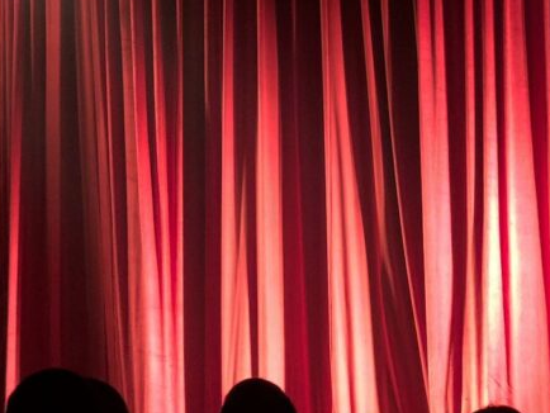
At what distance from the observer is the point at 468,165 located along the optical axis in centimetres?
647

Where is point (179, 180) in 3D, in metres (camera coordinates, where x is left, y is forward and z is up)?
(0.55, 6.96, 0.15)

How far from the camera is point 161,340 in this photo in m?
6.90

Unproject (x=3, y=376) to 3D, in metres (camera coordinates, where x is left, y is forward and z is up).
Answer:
(1.60, 7.09, -1.00)

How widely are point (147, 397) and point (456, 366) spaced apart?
1.75 metres

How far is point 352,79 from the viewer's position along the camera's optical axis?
6799 mm

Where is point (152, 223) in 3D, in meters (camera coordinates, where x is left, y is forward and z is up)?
(0.71, 6.96, -0.10)

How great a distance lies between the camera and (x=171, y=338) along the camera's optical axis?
6894 mm

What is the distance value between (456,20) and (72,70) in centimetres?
236

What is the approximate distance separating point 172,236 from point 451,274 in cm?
164

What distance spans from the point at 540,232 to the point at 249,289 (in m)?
1.65

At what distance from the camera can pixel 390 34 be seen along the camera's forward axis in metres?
6.72

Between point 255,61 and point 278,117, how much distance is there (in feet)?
1.26

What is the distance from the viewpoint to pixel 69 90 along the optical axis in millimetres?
7317

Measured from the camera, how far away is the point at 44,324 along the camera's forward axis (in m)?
7.11

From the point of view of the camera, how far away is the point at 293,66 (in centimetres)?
686

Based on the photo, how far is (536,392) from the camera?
614 cm

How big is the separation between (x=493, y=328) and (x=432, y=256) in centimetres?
50
